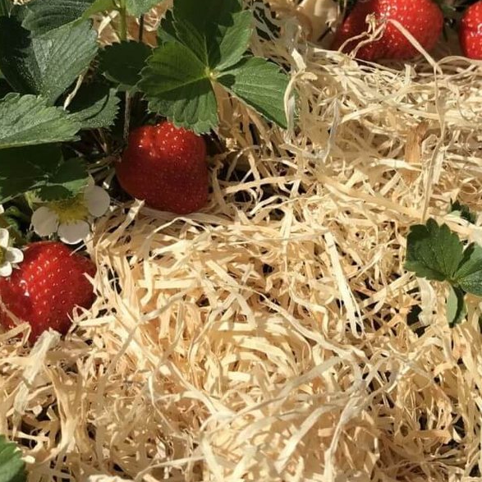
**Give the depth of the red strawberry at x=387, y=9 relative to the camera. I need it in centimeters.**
55.9 cm

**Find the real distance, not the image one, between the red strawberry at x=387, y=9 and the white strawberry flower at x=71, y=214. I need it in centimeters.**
14.8 cm

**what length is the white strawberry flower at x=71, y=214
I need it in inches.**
1.1 in

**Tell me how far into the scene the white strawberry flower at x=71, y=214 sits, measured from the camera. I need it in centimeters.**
50.7 cm

